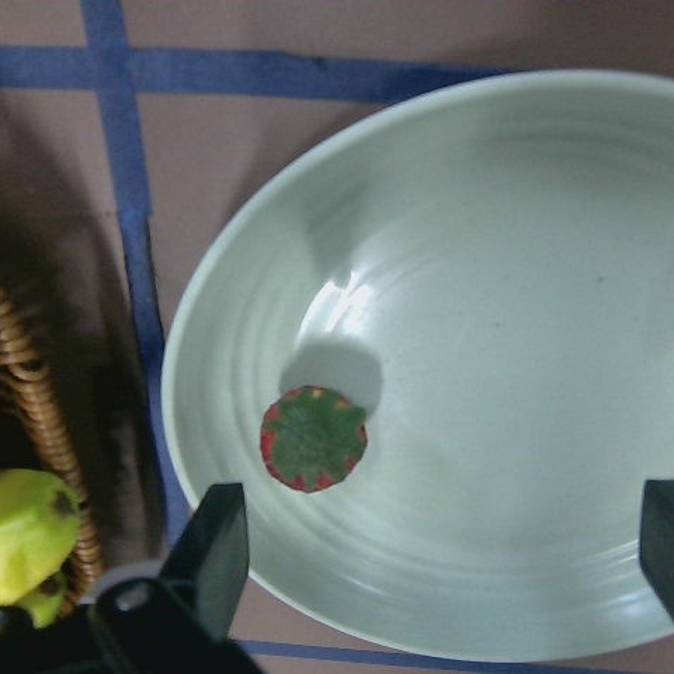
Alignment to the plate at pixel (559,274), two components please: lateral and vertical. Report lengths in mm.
31 to the right; 51 up
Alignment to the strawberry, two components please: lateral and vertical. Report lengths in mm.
35 to the left; 6 up
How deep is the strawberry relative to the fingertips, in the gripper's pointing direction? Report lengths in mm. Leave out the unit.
29
